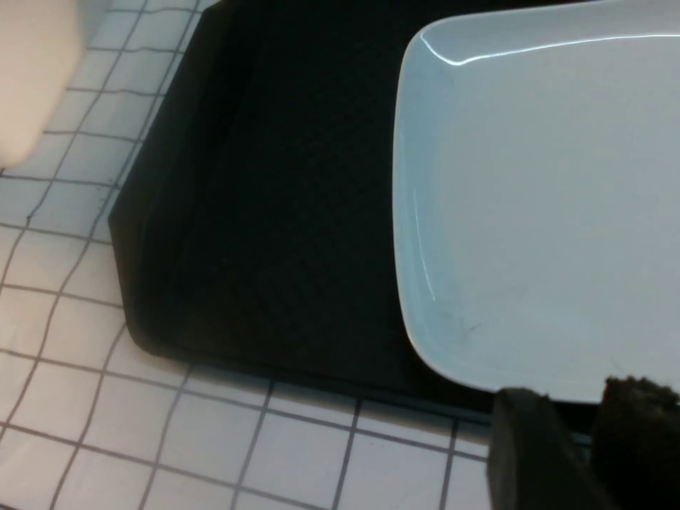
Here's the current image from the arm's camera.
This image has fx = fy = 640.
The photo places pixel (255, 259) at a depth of 15in.
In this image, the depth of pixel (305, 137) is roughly 16in.
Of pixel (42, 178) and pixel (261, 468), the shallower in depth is pixel (261, 468).
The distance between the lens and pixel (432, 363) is 12in.
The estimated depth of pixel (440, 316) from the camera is 13in.
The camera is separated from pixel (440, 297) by 14in.
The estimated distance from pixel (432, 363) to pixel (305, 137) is 7in.
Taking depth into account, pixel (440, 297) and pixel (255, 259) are 4in apart.
